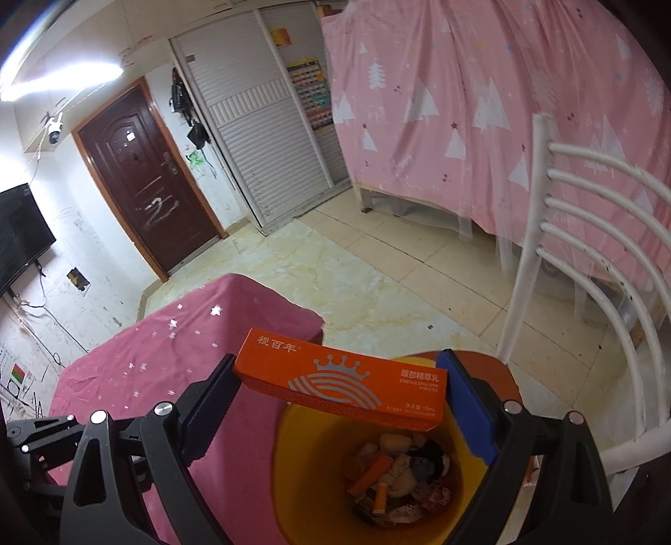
Operator: What depth would a depth sensor at the camera report for the spot at pixel (192, 320) in centimetres?
Robot: It's about 25.8 cm away.
Operator: Given 100 cm, is the spot at pixel (157, 271) nearer the camera than that?
Robot: No.
Operator: Tell me the depth offset from the spot at pixel (297, 439) to the spot at pixel (349, 224). Give it in centimetres.
Robot: 160.3 cm behind.
Operator: What depth would a depth sensor at the camera report for the spot at pixel (328, 401) in centimetres?
Robot: Maybe 9.2 cm.
Operator: How far back from the lens is the spot at pixel (453, 151) in centimetres?
Robot: Somewhere near 98.3 cm.
